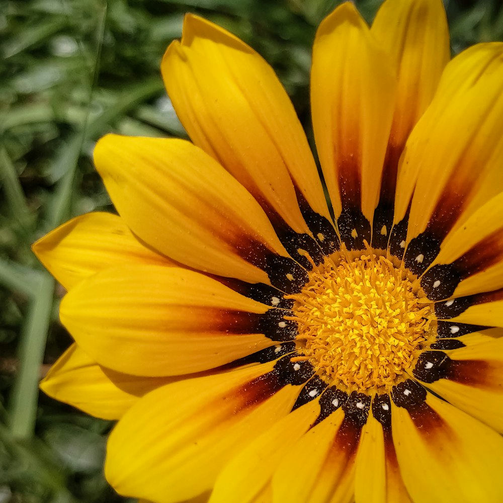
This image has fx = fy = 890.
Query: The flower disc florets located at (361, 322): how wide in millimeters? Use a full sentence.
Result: Width-wise, the flower disc florets located at (361, 322) comes in at 17 millimeters.
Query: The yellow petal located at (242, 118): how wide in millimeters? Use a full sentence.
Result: Width-wise, the yellow petal located at (242, 118) comes in at 11 millimeters.
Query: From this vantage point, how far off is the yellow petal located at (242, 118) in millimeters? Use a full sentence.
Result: The yellow petal located at (242, 118) is at a depth of 100 millimeters.
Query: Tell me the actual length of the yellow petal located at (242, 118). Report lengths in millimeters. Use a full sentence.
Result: The actual length of the yellow petal located at (242, 118) is close to 27 millimeters.
